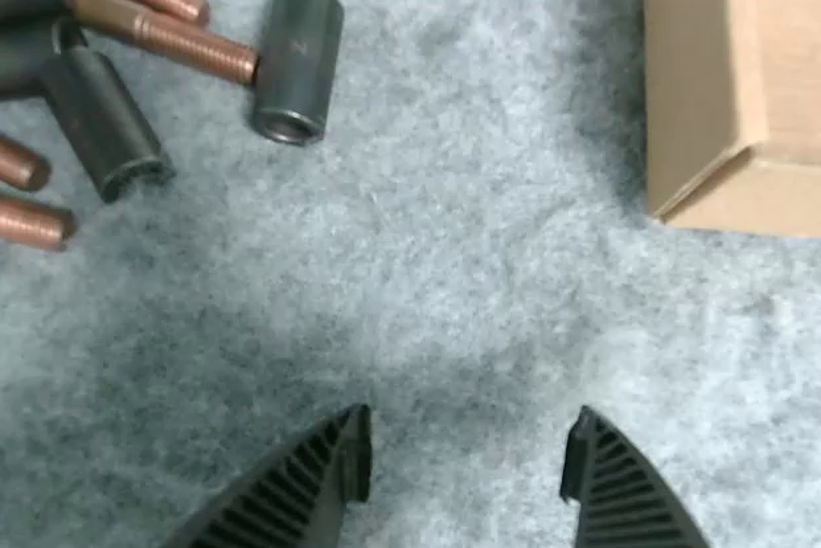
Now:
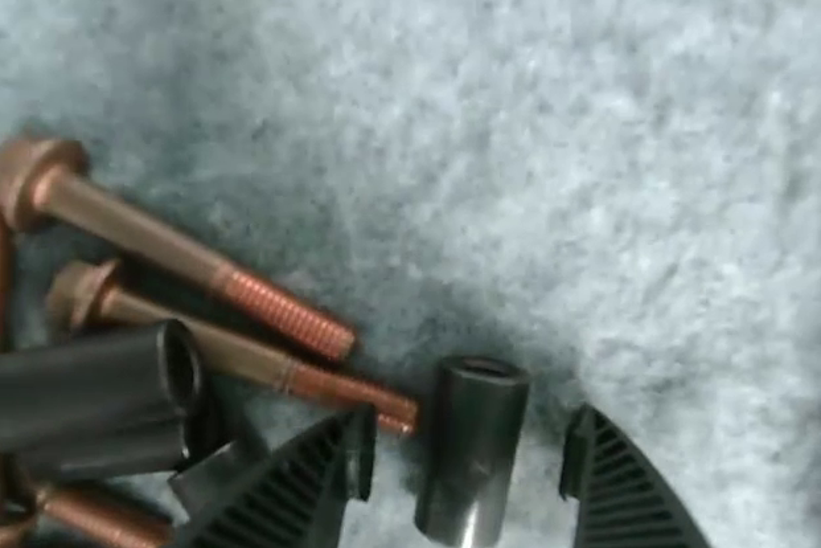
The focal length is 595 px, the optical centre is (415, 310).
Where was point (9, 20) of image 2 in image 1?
out of view
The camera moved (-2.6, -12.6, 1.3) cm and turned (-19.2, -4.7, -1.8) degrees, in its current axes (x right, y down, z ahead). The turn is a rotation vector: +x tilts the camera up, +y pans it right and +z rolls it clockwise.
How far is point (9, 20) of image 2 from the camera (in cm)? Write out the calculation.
In image 1: out of view, so can't triangulate
Depth ≈ 11.1 cm
